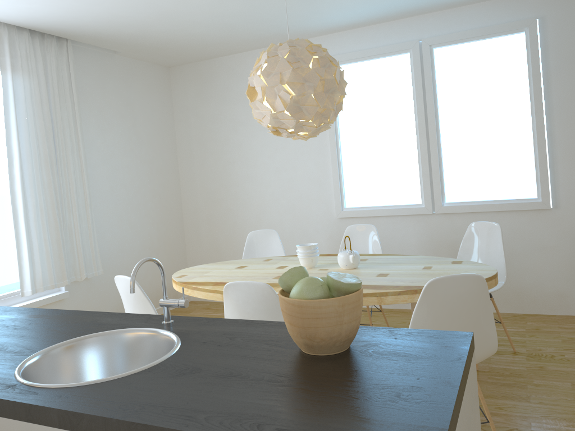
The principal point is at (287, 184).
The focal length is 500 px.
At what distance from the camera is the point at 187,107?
5631 mm

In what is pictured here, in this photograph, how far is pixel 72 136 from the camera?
432 centimetres

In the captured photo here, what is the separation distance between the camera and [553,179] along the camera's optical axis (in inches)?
162

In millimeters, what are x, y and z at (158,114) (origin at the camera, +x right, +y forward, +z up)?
(-1423, 5465, 764)

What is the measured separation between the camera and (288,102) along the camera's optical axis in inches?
115

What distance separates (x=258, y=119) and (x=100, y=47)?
246cm

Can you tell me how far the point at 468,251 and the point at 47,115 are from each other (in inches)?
138

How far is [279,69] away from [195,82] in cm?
287

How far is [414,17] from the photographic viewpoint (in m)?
4.52

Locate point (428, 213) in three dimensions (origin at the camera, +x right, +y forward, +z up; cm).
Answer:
(128, 452, -27)

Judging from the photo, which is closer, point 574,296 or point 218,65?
point 574,296

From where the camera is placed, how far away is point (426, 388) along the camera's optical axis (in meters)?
0.94

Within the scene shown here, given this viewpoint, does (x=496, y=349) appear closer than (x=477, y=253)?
Yes

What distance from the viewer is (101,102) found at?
186 inches

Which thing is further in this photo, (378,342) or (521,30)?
(521,30)

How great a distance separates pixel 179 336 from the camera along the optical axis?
139 cm

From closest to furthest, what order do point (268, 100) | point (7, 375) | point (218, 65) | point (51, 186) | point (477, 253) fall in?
point (7, 375), point (268, 100), point (477, 253), point (51, 186), point (218, 65)

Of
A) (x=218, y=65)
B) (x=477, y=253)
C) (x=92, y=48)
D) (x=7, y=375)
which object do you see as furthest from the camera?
(x=218, y=65)

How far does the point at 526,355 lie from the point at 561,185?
1.50 meters

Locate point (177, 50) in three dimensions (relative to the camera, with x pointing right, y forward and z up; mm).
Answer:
(-1110, 4998, 1342)

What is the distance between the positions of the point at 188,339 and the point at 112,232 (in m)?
3.67

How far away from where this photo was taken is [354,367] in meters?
1.07

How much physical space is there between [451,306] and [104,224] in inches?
139
